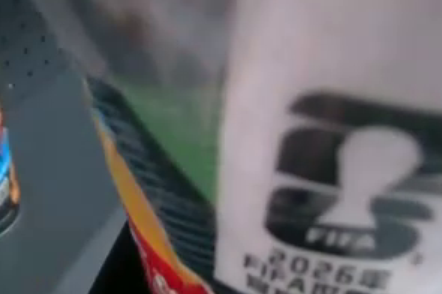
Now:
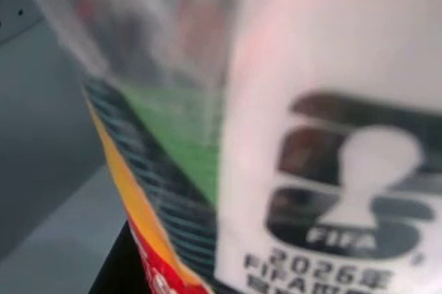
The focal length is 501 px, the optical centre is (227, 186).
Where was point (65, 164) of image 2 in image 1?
[28, 271]
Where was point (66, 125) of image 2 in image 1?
[27, 228]
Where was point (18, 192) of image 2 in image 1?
out of view
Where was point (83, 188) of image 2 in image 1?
out of view
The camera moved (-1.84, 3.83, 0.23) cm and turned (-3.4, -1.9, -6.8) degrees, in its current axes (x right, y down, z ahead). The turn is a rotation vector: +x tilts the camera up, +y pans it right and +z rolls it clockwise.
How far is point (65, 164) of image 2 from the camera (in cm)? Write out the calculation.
Same point in image 1: (28, 271)
Lens distortion: small
With the camera's turn undone = (28, 271) rotated by (3.4, 1.9, 6.8) degrees = (42, 217)
Shift in y = 217 - 164 = 53 px
Pixels from centre = 217 - 186 = 31 px
Depth = (focal length * move down - pixels from centre * move ahead) / shift = (501 * 3.83 - 31 * 0.23) / 53 = (1918.83 - 7.13) / 53 = 1911.7 / 53 = 36.1 cm
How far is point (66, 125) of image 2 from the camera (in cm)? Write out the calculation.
Same point in image 1: (27, 228)
Lens distortion: small
With the camera's turn undone = (27, 228) rotated by (3.4, 1.9, 6.8) degrees = (45, 175)
Shift in y = 175 - 125 = 50 px
Pixels from centre = 175 - 186 = -11 px
Depth = (focal length * move down - pixels from centre * move ahead) / shift = (501 * 3.83 - (-11) * 0.23) / 50 = (1918.83 - (-2.53)) / 50 = 1921.36 / 50 = 38.4 cm
